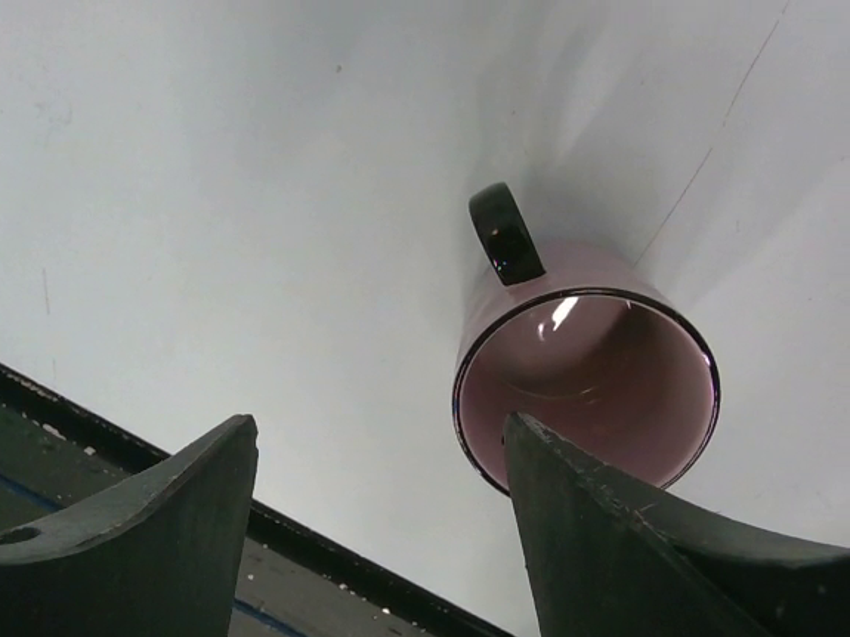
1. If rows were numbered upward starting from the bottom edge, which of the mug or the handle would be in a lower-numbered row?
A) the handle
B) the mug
B
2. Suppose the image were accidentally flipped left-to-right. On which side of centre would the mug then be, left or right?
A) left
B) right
A
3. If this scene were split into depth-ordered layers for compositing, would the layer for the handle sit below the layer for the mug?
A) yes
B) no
B
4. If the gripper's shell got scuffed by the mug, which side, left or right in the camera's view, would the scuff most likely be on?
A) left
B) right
B
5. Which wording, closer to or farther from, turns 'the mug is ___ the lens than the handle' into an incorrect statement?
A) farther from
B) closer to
B
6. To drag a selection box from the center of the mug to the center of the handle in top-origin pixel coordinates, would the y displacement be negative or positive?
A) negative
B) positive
A
